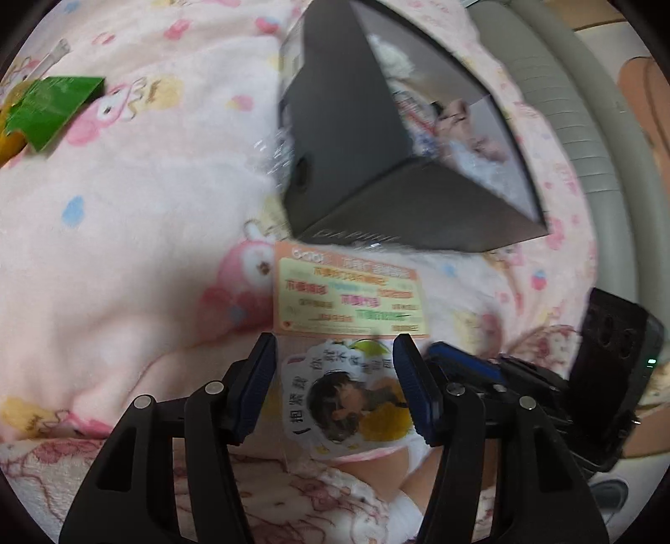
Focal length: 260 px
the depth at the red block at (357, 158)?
no red block in view
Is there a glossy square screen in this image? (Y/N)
N
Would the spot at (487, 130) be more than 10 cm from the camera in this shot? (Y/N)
Y
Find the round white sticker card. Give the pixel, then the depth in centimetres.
(348, 398), 13.0 cm
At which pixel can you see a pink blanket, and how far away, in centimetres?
(126, 230), 8.8 cm
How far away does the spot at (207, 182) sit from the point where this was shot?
12.2 cm
